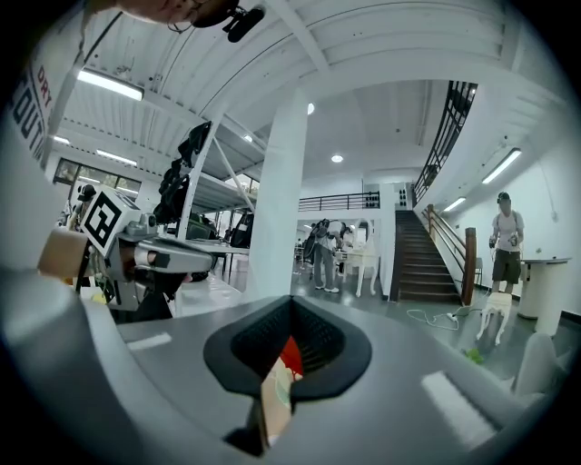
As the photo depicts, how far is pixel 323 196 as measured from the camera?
692.8 centimetres

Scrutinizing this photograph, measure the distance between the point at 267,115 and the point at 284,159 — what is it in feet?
4.051

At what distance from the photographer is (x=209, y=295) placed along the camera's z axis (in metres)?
0.923

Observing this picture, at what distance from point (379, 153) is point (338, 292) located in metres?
6.438

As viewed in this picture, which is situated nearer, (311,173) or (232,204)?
(232,204)

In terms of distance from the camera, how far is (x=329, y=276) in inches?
98.61

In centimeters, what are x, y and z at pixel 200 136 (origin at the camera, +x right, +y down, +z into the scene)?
(-55.8, -54.9, 62.6)

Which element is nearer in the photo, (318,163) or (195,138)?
(195,138)

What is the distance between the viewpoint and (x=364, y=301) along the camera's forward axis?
6.469 feet

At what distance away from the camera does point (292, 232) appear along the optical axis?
3.287 ft

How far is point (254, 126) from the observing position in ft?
5.470

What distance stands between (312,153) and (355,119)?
8.678 feet

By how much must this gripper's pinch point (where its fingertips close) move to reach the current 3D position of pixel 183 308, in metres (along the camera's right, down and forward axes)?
(-0.691, 0.450, 0.547)

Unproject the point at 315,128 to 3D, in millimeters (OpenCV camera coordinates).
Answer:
(880, -4160, 4883)

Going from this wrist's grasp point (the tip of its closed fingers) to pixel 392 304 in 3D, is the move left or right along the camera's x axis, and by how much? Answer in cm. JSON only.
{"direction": "right", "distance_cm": 155.4}

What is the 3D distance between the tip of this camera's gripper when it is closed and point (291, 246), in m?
0.896

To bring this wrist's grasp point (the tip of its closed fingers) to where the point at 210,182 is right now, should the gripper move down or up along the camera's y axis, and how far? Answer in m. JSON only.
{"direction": "up", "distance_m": 0.358}

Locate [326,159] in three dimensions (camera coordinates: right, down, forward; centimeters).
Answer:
(165.1, -357.6, 648.7)

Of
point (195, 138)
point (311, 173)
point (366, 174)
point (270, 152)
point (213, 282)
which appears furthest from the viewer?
point (311, 173)

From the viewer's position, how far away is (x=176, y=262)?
0.416 feet

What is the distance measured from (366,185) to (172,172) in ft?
24.848

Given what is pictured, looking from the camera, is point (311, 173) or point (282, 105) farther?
point (311, 173)

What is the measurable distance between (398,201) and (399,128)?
3641mm

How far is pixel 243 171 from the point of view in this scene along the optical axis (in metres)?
1.416

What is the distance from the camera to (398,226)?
77.95 inches

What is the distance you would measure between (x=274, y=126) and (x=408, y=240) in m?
4.194

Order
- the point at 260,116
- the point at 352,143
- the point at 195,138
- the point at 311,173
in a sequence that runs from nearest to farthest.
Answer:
the point at 195,138, the point at 260,116, the point at 352,143, the point at 311,173
